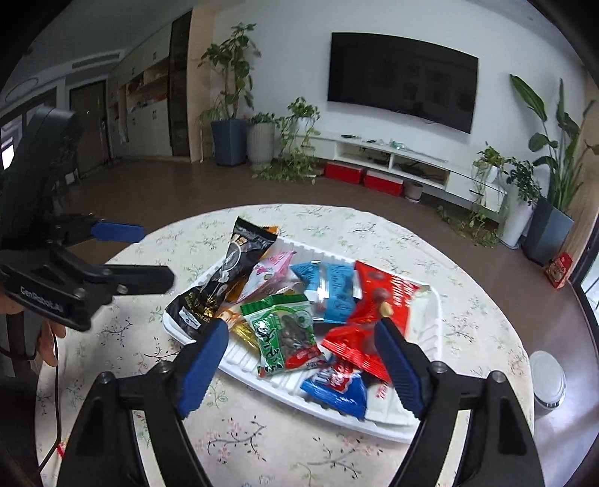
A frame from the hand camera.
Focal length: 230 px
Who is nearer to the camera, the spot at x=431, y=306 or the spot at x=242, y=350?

spot at x=242, y=350

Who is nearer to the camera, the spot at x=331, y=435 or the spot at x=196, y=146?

spot at x=331, y=435

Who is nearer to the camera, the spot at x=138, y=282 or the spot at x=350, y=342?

spot at x=138, y=282

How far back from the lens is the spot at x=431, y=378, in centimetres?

6.2

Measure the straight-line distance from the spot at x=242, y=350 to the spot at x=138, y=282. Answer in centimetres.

13.5

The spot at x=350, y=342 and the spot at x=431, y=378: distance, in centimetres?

10.4

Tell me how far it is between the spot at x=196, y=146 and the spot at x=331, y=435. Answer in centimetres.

313.5

